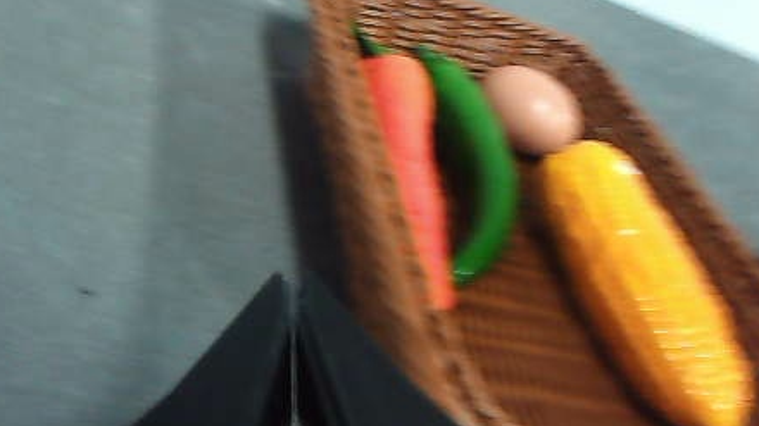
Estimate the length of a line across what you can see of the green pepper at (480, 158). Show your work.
True size: about 3.1 cm
Edges: (450, 164), (515, 153)
Size in pixels = sqrt((515 - 450)^2 + (164 - 153)^2) = 66 px
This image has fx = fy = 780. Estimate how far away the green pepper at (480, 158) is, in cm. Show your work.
Depth = focal length * true size / size in pixels = 780 * 3.1 / 66 = 36.6 cm
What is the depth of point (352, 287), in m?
0.317
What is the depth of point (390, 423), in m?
0.079
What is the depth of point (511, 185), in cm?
35.7
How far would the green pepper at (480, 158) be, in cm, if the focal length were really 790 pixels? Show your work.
Depth = focal length * true size / size in pixels = 790 * 3.1 / 66 = 37.1 cm
